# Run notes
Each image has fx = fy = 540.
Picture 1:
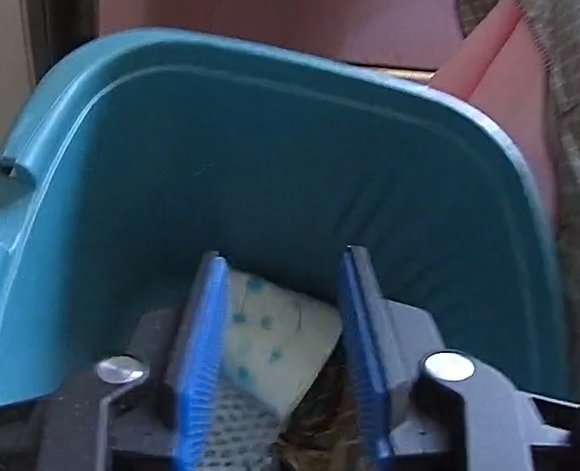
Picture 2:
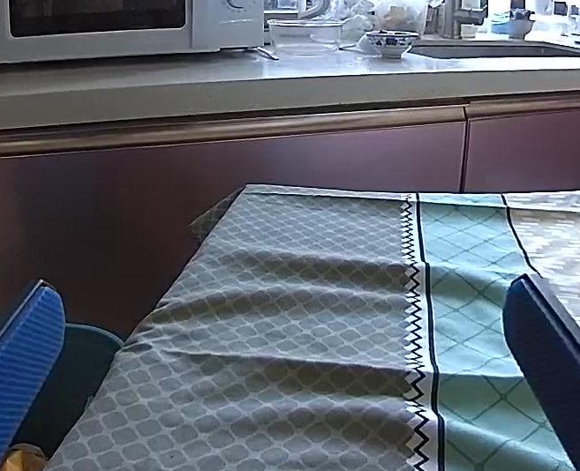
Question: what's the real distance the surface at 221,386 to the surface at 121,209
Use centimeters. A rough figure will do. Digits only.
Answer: 44

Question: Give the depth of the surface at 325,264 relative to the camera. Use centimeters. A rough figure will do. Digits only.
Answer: 38

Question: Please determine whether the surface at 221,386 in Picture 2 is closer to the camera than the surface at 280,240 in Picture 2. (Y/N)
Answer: Y.

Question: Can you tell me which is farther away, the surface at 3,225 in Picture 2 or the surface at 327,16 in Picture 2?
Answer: surface at 327,16 in Picture 2

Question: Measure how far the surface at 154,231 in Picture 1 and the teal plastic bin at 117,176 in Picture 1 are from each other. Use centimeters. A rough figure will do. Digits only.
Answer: 5

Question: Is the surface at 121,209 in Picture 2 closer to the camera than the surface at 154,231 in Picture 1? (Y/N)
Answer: N.

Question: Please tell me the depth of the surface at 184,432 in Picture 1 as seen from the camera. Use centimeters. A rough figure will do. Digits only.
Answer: 7

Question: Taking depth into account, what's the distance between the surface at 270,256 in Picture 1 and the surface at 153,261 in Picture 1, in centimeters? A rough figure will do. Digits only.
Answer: 6

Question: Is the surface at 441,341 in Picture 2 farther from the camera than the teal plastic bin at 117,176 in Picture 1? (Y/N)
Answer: Y.

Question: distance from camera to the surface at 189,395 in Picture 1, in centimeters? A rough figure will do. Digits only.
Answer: 8

